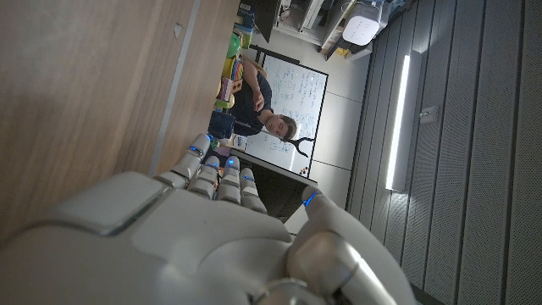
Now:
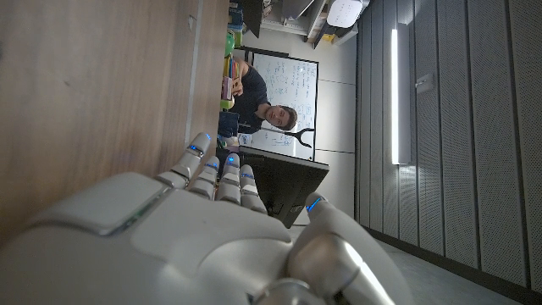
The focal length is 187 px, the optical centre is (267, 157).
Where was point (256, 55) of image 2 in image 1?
[267, 57]
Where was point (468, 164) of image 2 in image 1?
[459, 203]
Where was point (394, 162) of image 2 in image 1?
[387, 187]
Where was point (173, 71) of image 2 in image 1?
[145, 80]
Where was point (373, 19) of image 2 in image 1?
[388, 41]
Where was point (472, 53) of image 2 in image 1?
[480, 94]
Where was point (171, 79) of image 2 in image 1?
[141, 88]
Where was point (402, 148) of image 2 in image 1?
[398, 175]
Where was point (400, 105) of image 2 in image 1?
[401, 132]
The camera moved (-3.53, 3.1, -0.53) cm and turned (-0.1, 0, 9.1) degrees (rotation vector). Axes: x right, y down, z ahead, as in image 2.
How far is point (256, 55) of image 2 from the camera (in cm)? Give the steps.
In image 1: (267, 57)
Lens distortion: small, but non-square pixels can throw off triangulation
Depth ≈ 206.6 cm
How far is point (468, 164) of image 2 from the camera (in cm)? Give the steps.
In image 1: (459, 203)
Lens distortion: small
Corrected for the turn = (459, 203) rotated by (0.1, 0, -9.1) degrees = (464, 172)
Shift in y = 172 − 164 = 8 px, too small to triangulate
Depth ≈ 123.5 cm
